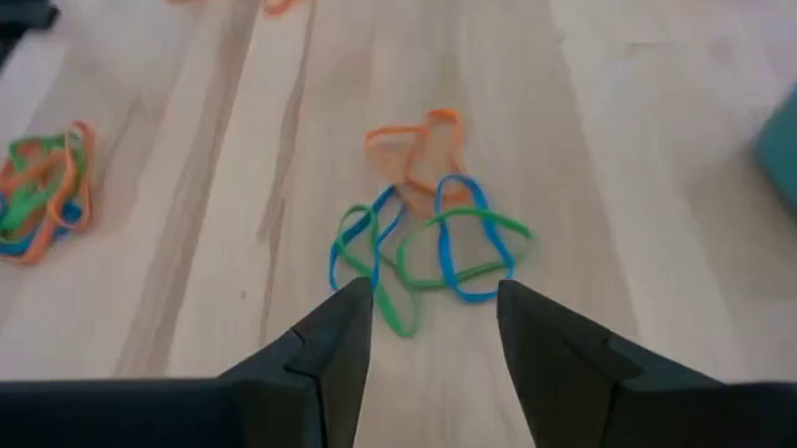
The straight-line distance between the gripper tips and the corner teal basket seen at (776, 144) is 23.8 centimeters.
